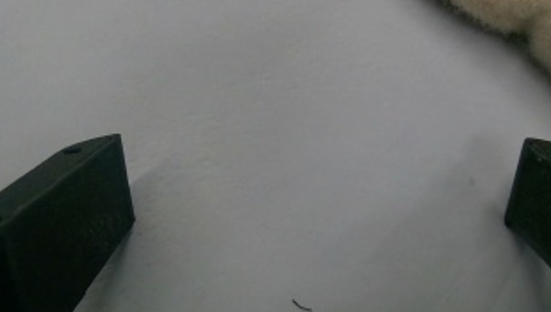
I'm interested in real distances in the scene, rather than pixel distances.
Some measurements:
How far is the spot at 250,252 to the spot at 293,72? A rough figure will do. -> Estimated: 5 cm.
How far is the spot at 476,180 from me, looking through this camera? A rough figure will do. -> Somewhere near 10 cm.
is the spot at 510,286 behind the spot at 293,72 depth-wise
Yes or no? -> No.
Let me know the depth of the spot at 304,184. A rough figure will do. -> 10 cm or so.
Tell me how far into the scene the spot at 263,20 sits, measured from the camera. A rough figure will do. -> 12 cm or so.
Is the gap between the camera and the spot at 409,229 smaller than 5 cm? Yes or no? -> No.
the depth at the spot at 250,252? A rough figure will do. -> It's 9 cm away.
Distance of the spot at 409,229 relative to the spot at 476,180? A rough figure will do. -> Just about 2 cm.
